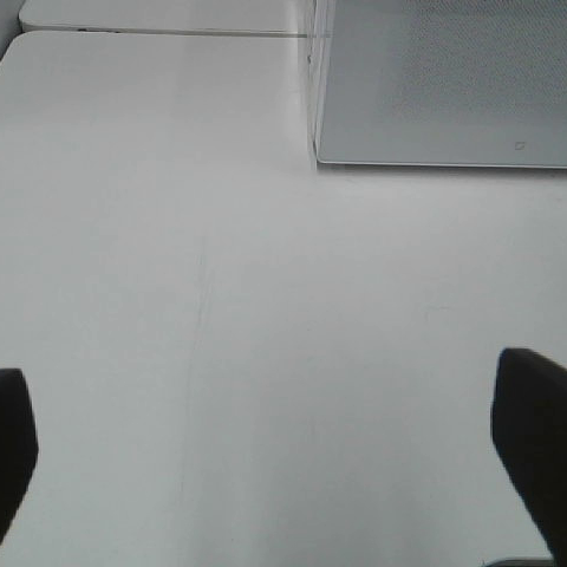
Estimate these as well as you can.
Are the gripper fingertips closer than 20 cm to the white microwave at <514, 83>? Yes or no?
No
